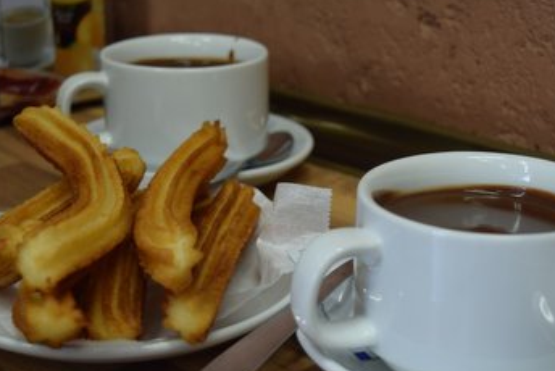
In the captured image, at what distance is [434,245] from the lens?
438 mm

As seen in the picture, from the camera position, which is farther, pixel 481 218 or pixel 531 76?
pixel 531 76

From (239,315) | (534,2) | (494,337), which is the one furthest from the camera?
(534,2)

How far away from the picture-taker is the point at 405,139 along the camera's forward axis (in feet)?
2.77

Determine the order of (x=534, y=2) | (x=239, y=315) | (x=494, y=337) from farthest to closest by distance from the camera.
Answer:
(x=534, y=2) → (x=239, y=315) → (x=494, y=337)

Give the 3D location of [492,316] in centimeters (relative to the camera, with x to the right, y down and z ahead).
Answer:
(9, 6, 44)

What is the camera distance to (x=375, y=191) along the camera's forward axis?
0.50 metres

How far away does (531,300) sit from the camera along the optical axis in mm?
436

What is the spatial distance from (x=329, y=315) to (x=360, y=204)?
81 mm

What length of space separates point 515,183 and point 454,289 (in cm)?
10

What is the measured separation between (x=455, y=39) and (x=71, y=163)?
36 cm

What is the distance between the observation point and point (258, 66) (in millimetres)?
789

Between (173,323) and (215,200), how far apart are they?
113mm

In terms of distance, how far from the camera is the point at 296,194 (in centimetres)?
63

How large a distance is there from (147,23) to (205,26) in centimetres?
10

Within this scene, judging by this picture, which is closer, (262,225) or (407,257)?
(407,257)

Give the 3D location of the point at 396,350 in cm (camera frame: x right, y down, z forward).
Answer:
(5, 8, 46)

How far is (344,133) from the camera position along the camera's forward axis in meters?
0.89

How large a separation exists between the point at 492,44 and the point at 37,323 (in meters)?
0.45

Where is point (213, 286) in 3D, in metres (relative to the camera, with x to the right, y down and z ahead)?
(-0.03, 0.05, 0.54)

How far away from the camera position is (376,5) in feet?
2.86

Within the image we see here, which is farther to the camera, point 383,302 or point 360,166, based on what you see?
point 360,166

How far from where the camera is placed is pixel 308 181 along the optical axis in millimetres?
831
